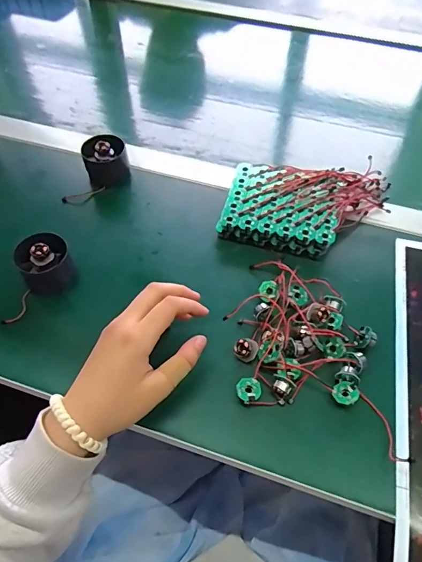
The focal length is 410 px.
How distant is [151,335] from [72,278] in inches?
5.84

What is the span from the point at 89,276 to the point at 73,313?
42mm

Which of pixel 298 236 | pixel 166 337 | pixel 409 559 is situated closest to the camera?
pixel 409 559

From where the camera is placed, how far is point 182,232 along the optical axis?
46.3 cm

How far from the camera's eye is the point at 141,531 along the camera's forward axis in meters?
0.457

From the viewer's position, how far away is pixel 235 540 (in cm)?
48.9

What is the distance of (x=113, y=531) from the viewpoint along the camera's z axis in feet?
1.439

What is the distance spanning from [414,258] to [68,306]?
14.44 inches

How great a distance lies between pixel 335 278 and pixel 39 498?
334 millimetres

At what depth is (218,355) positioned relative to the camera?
368mm

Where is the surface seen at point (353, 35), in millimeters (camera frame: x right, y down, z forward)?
(253, -434, 781)

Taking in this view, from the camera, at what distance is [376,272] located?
1.420ft

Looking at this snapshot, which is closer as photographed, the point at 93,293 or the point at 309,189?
the point at 93,293

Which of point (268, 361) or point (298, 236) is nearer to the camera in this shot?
point (268, 361)

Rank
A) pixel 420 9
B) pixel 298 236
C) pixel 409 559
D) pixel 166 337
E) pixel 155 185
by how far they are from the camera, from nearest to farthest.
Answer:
1. pixel 409 559
2. pixel 166 337
3. pixel 298 236
4. pixel 155 185
5. pixel 420 9

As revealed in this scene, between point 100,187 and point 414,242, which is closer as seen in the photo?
point 414,242

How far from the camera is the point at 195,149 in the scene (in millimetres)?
562

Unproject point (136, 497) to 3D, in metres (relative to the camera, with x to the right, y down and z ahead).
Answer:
(-0.091, 0.266, 0.474)

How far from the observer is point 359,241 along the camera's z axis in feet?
1.511

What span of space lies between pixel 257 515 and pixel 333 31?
808 millimetres

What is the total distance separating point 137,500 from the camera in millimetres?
473

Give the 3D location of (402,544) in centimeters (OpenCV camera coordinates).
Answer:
(14.1, 19.3, 28.0)

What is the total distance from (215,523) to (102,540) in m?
0.158
